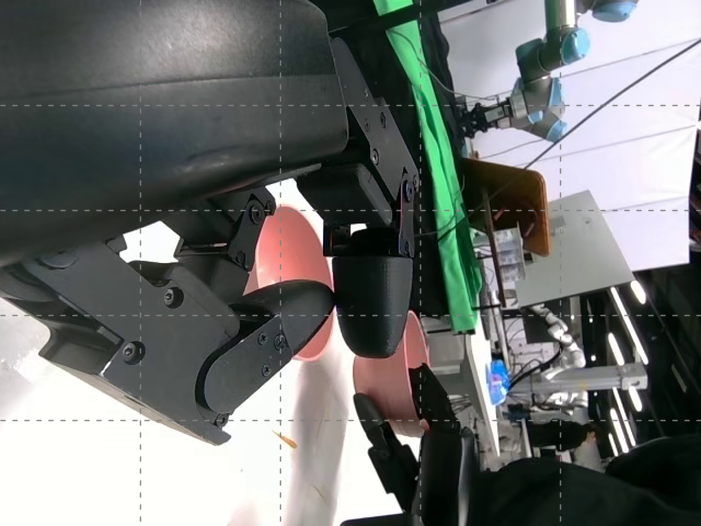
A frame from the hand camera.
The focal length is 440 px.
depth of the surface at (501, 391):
1.50 m
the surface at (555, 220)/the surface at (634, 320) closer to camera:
The surface at (555, 220)
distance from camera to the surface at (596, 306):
5.37 m
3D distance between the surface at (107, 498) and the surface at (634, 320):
6.04 m
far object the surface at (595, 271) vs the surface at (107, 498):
The surface at (595, 271)
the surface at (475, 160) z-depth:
1.33 m
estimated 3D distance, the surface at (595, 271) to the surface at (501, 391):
0.53 m
